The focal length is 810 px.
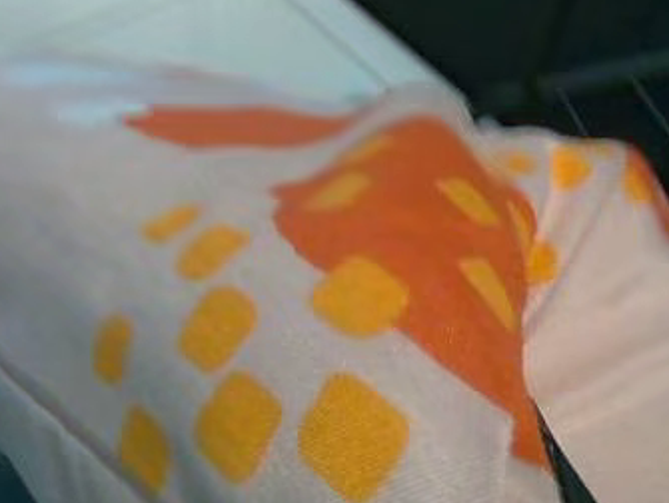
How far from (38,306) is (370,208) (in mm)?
45

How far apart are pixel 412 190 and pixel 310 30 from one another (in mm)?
942

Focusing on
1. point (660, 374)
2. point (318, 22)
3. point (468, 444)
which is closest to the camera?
point (468, 444)

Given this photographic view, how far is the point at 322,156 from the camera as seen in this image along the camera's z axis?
107 mm

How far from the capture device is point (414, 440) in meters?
0.062

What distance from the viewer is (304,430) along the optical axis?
2.58 inches

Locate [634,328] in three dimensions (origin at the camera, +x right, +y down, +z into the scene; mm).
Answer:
(50, 13, 133)

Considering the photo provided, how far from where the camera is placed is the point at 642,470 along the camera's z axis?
0.121 metres

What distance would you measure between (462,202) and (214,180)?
1.30 inches

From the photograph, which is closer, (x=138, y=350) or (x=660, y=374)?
(x=138, y=350)

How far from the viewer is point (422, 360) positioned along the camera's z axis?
65 millimetres

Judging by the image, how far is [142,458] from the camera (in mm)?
78

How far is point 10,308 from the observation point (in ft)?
0.361

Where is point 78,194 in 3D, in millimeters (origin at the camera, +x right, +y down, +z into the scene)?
(-36, -8, 118)

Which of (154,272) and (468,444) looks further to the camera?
(154,272)

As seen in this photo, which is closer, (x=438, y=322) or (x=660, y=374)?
(x=438, y=322)

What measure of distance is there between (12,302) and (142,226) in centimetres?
2.3

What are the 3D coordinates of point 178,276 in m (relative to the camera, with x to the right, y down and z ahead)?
(-0.017, 0.003, 0.092)

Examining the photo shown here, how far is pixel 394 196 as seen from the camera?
10.6cm

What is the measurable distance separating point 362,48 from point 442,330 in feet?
3.188

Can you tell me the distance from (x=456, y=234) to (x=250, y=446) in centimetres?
4.4

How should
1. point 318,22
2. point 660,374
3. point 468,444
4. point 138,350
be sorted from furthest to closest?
point 318,22, point 660,374, point 138,350, point 468,444

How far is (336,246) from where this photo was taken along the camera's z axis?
0.080m
